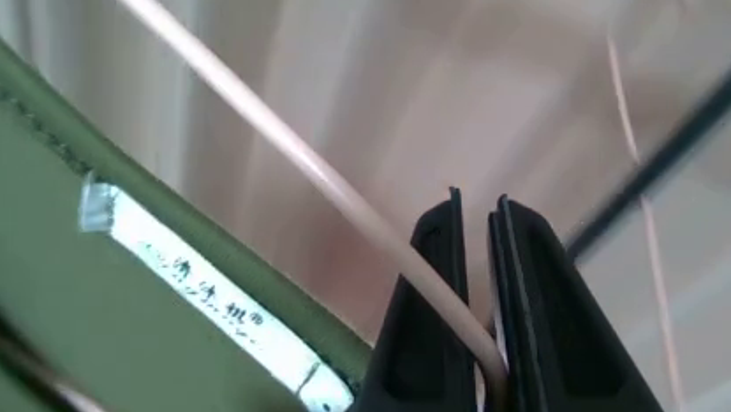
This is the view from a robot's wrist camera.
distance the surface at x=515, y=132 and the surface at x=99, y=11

497 mm

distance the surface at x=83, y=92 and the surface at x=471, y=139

516 mm

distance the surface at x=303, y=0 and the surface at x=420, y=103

171 mm

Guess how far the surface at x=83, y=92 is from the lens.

814 mm

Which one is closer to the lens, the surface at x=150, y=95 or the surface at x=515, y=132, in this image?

the surface at x=515, y=132

